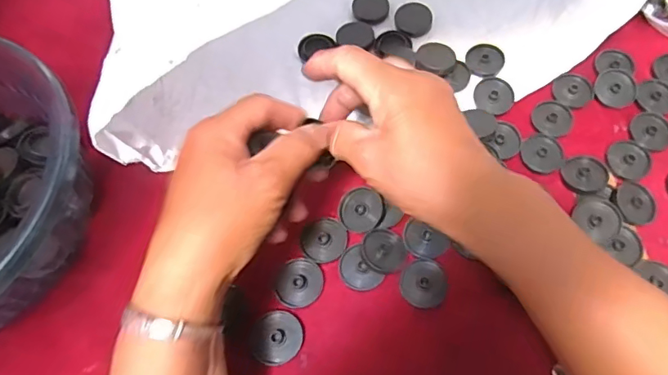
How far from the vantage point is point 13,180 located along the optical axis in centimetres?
36.7

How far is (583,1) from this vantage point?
1.290ft

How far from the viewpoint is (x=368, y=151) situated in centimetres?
26.4

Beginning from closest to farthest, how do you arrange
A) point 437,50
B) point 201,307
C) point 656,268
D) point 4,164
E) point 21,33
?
point 201,307
point 656,268
point 4,164
point 437,50
point 21,33

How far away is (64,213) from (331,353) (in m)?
0.19

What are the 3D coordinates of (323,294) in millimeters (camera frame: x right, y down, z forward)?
(-5, 72, 349)

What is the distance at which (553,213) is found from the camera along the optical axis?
24.6 centimetres

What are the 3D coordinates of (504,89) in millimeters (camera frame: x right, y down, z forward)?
(139, -79, 390)

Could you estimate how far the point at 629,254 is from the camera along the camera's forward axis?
335mm

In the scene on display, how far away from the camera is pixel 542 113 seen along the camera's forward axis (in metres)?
0.39

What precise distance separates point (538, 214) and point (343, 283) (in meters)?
0.15

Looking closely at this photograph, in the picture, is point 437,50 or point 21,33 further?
point 21,33

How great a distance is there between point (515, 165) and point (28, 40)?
43.3 cm

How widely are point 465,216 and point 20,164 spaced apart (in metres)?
0.31

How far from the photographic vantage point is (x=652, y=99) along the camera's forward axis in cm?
38.4

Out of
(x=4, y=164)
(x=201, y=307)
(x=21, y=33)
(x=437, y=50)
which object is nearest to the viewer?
(x=201, y=307)

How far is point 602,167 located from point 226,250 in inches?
10.93

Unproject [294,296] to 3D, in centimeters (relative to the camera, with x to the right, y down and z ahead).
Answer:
(-2.4, 7.3, 34.8)

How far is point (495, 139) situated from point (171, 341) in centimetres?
26.3

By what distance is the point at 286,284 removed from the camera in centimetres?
35.1

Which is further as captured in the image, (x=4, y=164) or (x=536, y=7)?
(x=536, y=7)

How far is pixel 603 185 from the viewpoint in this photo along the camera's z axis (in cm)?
35.4

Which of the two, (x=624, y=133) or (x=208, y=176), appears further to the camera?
(x=624, y=133)
